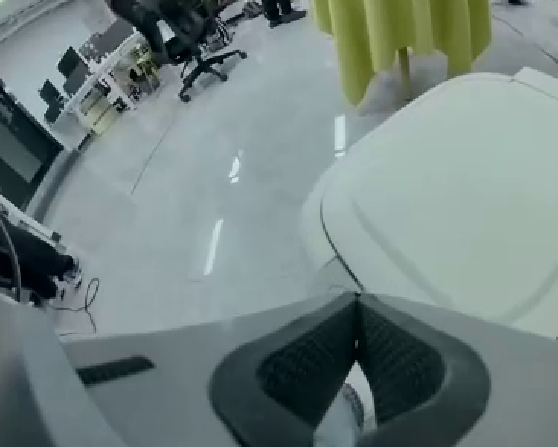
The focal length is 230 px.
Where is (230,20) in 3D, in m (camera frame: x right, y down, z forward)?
(-1.377, -4.192, 4.001)

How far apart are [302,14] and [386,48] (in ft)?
7.58

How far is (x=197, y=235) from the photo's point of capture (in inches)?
35.67

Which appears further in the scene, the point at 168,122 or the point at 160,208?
the point at 168,122

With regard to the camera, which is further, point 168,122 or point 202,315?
point 168,122

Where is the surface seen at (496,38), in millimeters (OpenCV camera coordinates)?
(1032, -934, 568)

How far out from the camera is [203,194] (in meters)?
1.01

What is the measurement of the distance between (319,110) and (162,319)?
1.00 meters

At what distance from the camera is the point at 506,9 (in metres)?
0.60

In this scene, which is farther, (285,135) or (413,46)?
(285,135)

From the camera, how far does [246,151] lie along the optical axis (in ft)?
3.31

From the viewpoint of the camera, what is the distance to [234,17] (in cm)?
393.6

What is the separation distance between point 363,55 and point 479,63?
1.886 feet

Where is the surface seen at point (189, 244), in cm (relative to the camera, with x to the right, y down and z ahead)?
(-33.6, 8.4, 90.7)

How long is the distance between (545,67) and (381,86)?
2.522 feet

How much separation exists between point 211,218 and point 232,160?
281 mm

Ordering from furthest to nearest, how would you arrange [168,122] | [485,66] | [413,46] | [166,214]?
[168,122], [166,214], [485,66], [413,46]

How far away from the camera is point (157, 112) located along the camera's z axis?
2166 millimetres

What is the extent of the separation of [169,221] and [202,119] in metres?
0.76

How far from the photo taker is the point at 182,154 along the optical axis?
1317mm

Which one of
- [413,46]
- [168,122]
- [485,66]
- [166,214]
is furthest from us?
[168,122]

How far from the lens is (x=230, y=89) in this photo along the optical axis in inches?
59.79

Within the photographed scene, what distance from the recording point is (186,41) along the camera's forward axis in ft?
4.62
